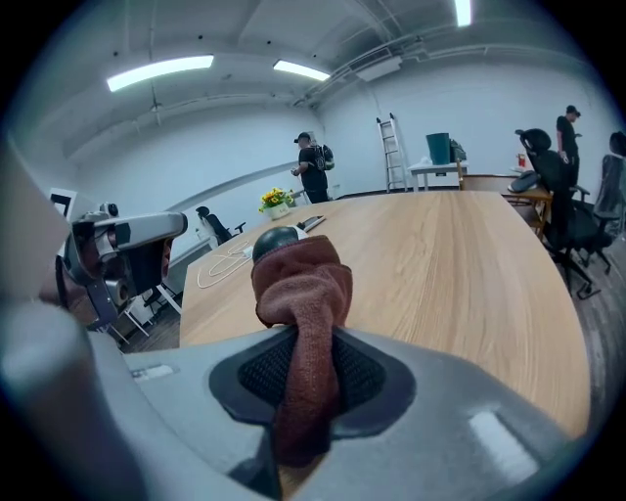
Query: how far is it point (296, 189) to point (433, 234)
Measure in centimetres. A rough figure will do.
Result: About 368 cm.
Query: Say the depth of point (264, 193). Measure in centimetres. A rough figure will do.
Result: Its depth is about 299 cm.
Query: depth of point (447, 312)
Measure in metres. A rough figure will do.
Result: 0.11 m.
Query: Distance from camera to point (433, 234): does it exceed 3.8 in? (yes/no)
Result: Yes.
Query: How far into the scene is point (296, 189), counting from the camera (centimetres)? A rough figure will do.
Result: The depth is 351 cm.
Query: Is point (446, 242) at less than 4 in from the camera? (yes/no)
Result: No.
